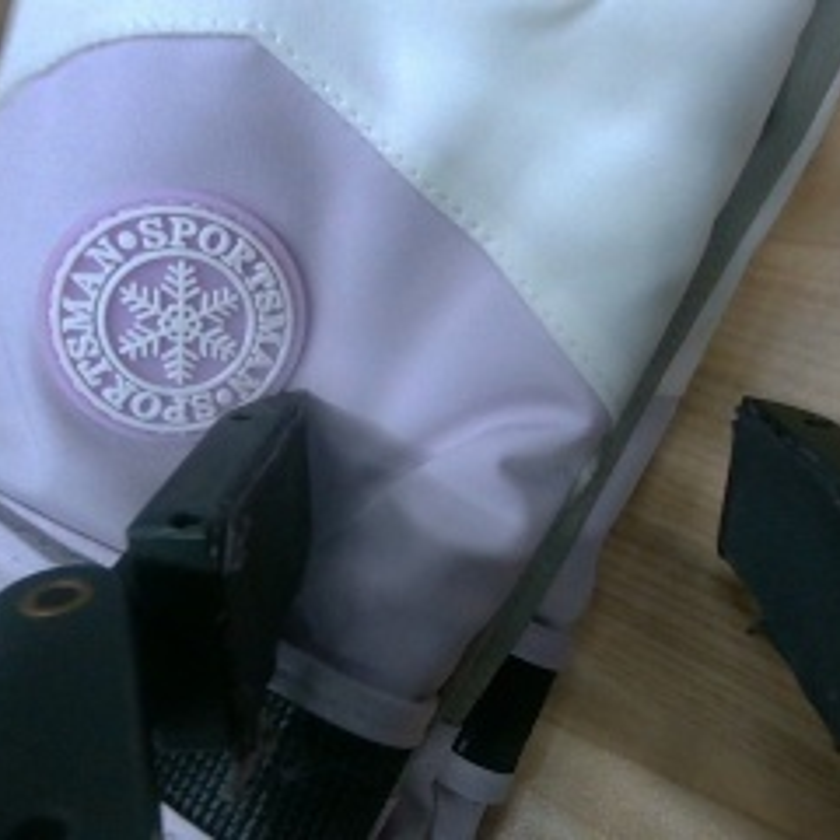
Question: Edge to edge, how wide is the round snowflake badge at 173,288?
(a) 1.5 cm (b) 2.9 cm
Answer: (b)

